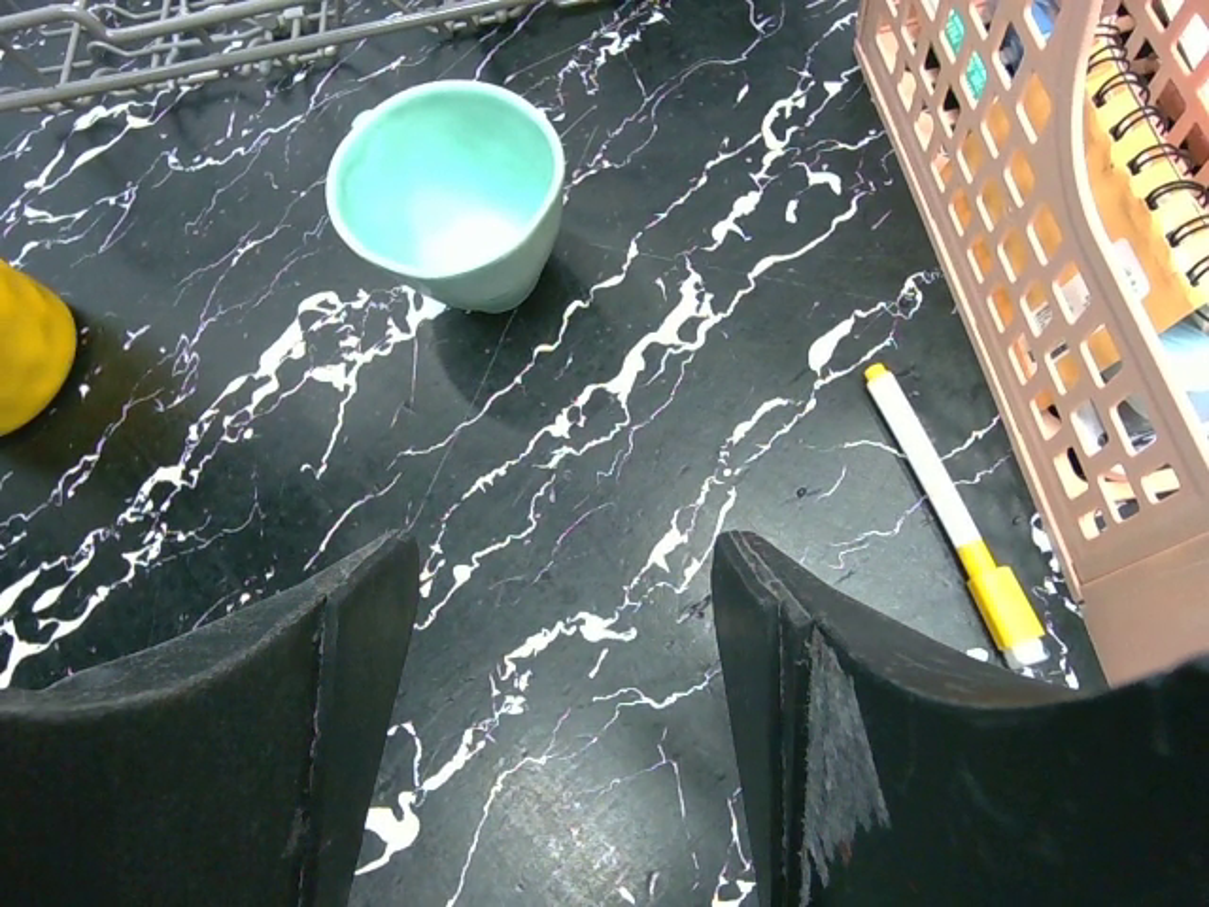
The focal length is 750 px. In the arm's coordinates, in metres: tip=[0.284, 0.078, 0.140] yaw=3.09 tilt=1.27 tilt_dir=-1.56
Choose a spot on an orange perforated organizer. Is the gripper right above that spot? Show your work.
Orange perforated organizer: pixel (1021, 284)
Where the gripper would land: (646, 636)
Offset right in the image: about 0.130 m
Offset up in the image: about 0.098 m
Image right, in the arm's axes = (cos(yaw), sin(yaw)) = (cos(3.09), sin(3.09)) = (-0.999, 0.052)
Image up, in the arm's axes = (-sin(yaw), cos(yaw)) = (-0.052, -0.999)
Move = offset right * image right + offset up * image up = 0.130 * (-0.999, 0.052) + 0.098 * (-0.052, -0.999) = (-0.135, -0.091) m
Goal = tip + move = (0.284, 0.078) + (-0.135, -0.091) = (0.149, -0.013) m
Length of the move = sqrt((-0.135)^2 + (-0.091)^2) = 0.163 m
Lined up (within 0.02 m)? 0.163 >= 0.02, so no
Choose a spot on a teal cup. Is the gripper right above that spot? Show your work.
Teal cup: pixel (450, 189)
Where the gripper would land: (646, 636)
Offset right in the image: about -0.075 m
Offset up in the image: about 0.186 m
Image right, in the arm's axes = (cos(yaw), sin(yaw)) = (cos(3.09), sin(3.09)) = (-0.999, 0.052)
Image up, in the arm's axes = (-sin(yaw), cos(yaw)) = (-0.052, -0.999)
Move = offset right * image right + offset up * image up = -0.075 * (-0.999, 0.052) + 0.186 * (-0.052, -0.999) = (0.065, -0.190) m
Goal = tip + move = (0.284, 0.078) + (0.065, -0.190) = (0.349, -0.112) m
Length of the move = sqrt(0.065^2 + (-0.190)^2) = 0.201 m
Lined up (within 0.02 m)? 0.201 >= 0.02, so no
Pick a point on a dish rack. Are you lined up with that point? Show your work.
Dish rack: pixel (172, 46)
Where the gripper would land: (646, 636)
Offset right in the image: about -0.250 m
Offset up in the image: about 0.325 m
Image right, in the arm's axes = (cos(yaw), sin(yaw)) = (cos(3.09), sin(3.09)) = (-0.999, 0.052)
Image up, in the arm's axes = (-sin(yaw), cos(yaw)) = (-0.052, -0.999)
Move = offset right * image right + offset up * image up = -0.250 * (-0.999, 0.052) + 0.325 * (-0.052, -0.999) = (0.233, -0.338) m
Goal = tip + move = (0.284, 0.078) + (0.233, -0.338) = (0.517, -0.260) m
Length of the move = sqrt(0.233^2 + (-0.338)^2) = 0.411 m
Lined up (within 0.02 m)? 0.411 >= 0.02, so no
